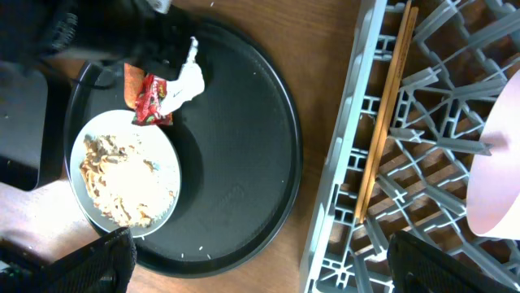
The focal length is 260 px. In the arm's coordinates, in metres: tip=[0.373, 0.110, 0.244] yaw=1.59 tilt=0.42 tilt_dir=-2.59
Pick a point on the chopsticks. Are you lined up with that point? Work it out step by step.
Chopsticks: pixel (382, 122)
Spot straight below the gripper: (301, 161)
Error right in the picture ≈ 0.090 m
Error up in the picture ≈ 0.049 m
Picture right, in the arm's axes = (cos(yaw), sin(yaw)) = (cos(1.59), sin(1.59)) = (-0.019, 1.000)
Picture up, in the arm's axes = (-sin(yaw), cos(yaw)) = (-1.000, -0.019)
Move = error right × picture right + error up × picture up = 0.090 × (-0.019, 1.000) + 0.049 × (-1.000, -0.019) = (-0.051, 0.089) m
New position = tip + move = (0.373, 0.110) + (-0.051, 0.089) = (0.322, 0.199) m
Distance to move = √((-0.051)² + 0.089²) = 0.103 m
Lined up (within 0.02 m)? 0.103 ≥ 0.02, so no
